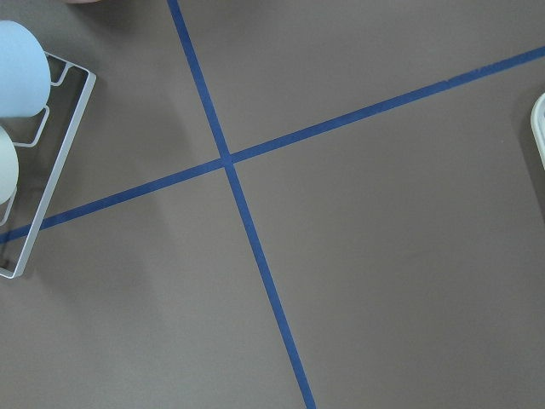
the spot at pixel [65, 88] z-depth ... 16 inches.
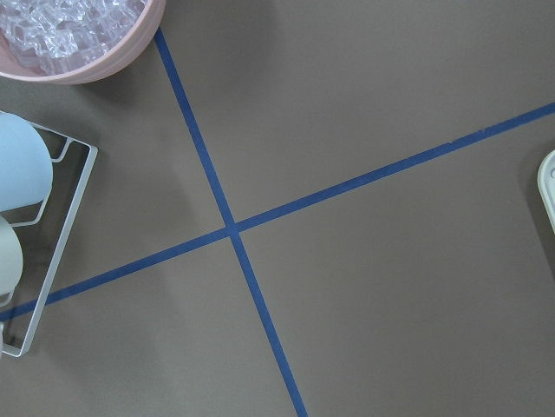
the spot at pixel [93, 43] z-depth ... 14 inches.
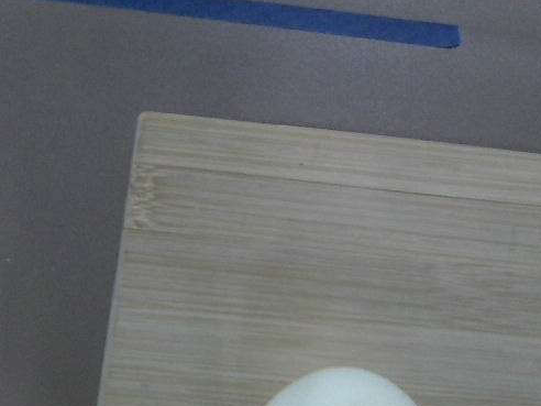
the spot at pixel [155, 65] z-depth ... 8 inches.
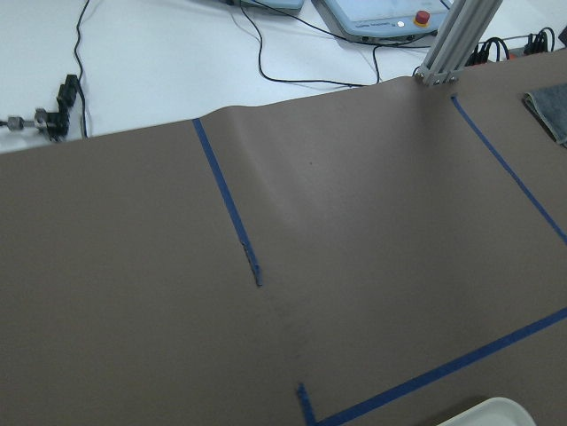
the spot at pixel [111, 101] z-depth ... 22 inches.
